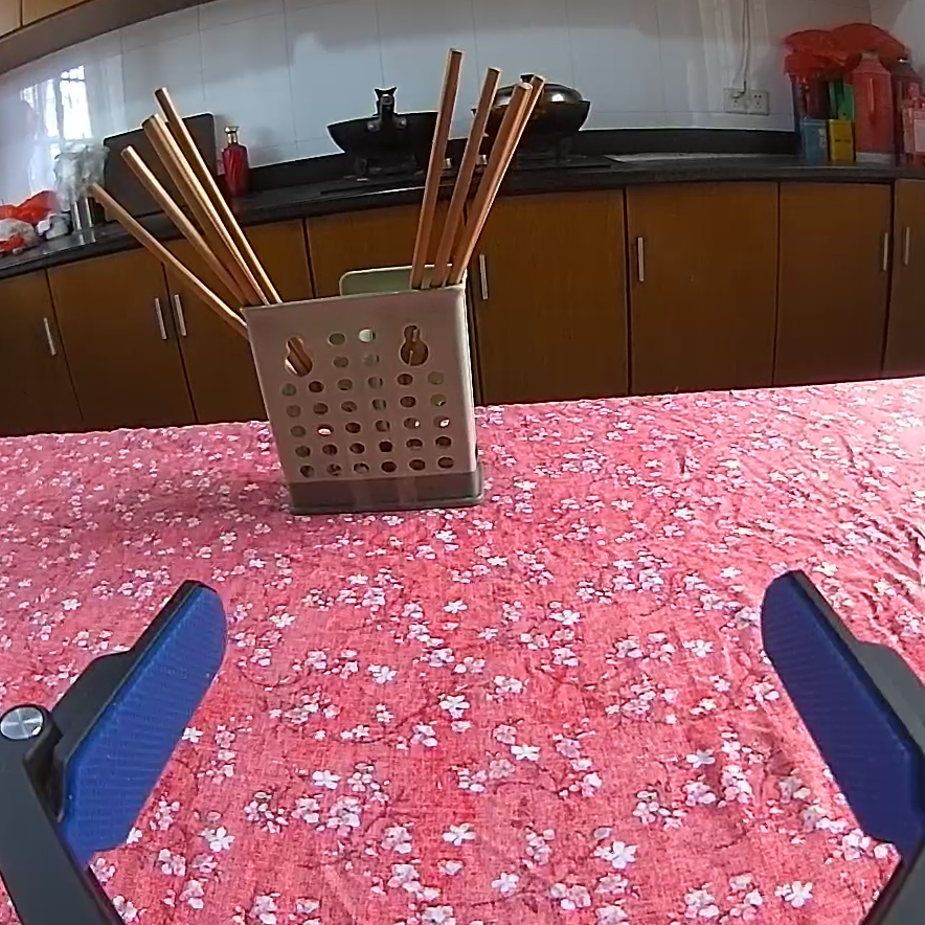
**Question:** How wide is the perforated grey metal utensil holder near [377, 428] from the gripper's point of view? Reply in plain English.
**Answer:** Looks like 129 millimetres.

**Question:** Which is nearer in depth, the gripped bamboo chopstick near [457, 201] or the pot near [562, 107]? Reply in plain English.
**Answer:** The gripped bamboo chopstick, by the look of it.

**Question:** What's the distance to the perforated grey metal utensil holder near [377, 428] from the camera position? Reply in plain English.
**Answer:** The camera is 390 millimetres from the perforated grey metal utensil holder near [377, 428].

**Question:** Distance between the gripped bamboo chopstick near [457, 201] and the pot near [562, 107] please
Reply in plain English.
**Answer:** It comes to 1401 millimetres.

